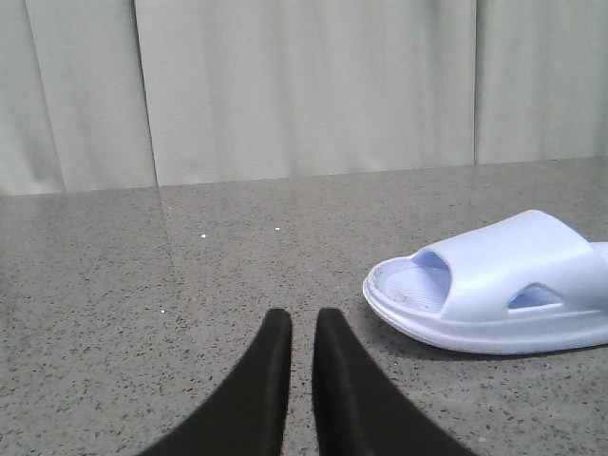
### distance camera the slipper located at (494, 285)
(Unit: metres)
0.260 metres

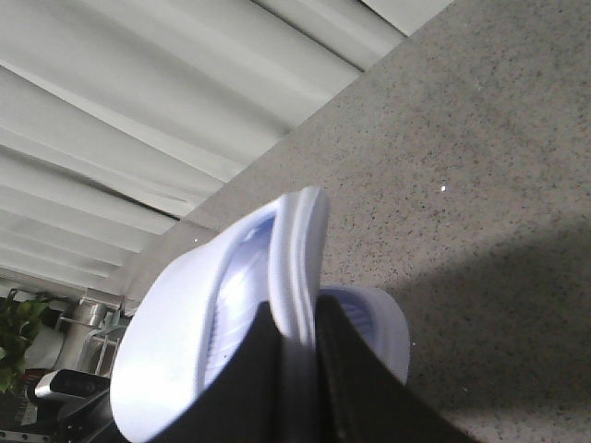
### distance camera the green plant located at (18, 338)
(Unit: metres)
1.442 metres

